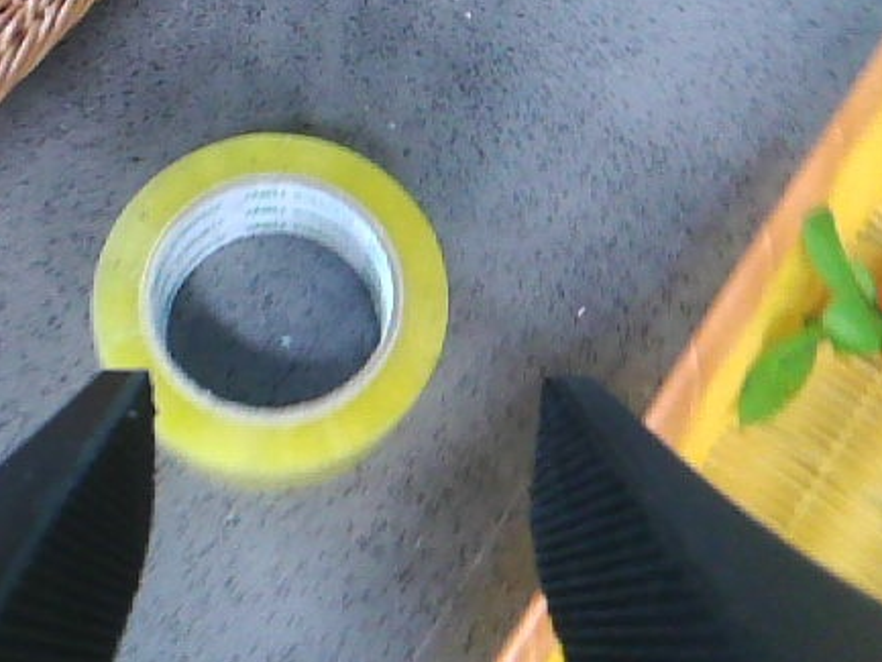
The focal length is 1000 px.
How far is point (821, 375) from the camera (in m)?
0.36
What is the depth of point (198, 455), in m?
0.30
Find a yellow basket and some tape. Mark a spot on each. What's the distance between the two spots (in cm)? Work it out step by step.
Yellow basket: pixel (880, 477), depth ≈ 34.6 cm
Tape: pixel (247, 186), depth ≈ 33.4 cm
Offset across the image ≈ 23.7 cm
Depth offset = 34.6 − 33.4 = 1.2 cm
Straight-line distance = √(offset across the image² + depth offset²) = √(23.7² + 1.2²) = 23.7 cm
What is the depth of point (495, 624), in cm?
32.8
